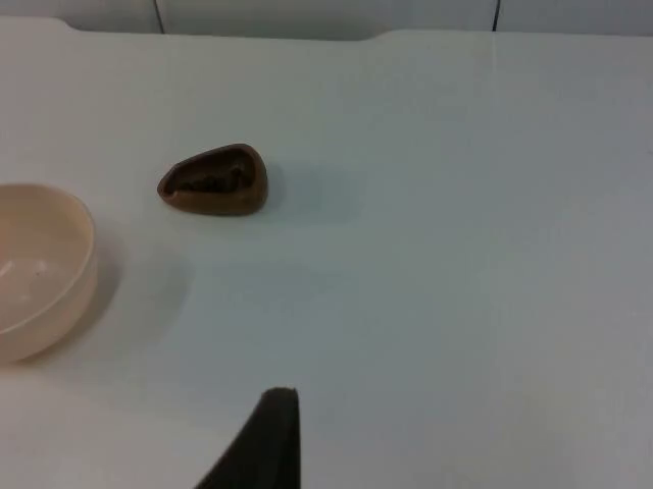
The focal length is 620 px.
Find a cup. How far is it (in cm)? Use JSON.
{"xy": [214, 182], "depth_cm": 54.3}
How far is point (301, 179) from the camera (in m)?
0.567
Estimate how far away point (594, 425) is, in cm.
40.3
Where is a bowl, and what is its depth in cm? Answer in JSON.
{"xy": [36, 264], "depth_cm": 51.3}
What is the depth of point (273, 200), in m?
0.551
